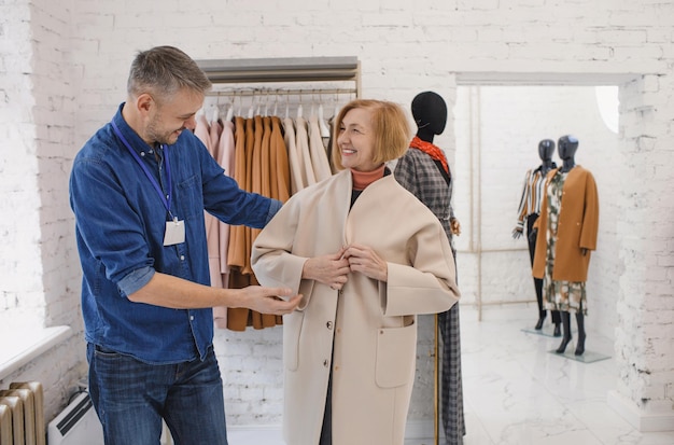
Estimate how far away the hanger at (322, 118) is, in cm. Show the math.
Endpoints: (319, 98), (327, 137)
True size ≈ 20.7 cm
Apparent size = √((327 − 319)² + (137 − 98)²) = 40 px
Focal length ≈ 550 px
Distance = focal length × true size ÷ apparent size = 550 × 20.7 ÷ 40 = 284.6 cm
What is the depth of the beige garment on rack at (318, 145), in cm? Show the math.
Endpoints: (309, 117), (324, 179)
True size ≈ 32.8 cm
Apparent size = √((324 − 309)² + (179 − 117)²) = 64 px
Distance = focal length × true size ÷ apparent size = 550 × 32.8 ÷ 64 = 281.9 cm
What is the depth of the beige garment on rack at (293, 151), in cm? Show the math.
Endpoints: (289, 117), (298, 191)
True size ≈ 37.9 cm
Apparent size = √((298 − 289)² + (191 − 117)²) = 75 px
Distance = focal length × true size ÷ apparent size = 550 × 37.9 ÷ 75 = 277.9 cm
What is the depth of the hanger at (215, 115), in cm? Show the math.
Endpoints: (215, 104), (211, 124)
True size ≈ 10.7 cm
Apparent size = √((215 − 211)² + (124 − 104)²) = 20 px
Distance = focal length × true size ÷ apparent size = 550 × 10.7 ÷ 20 = 294.2 cm
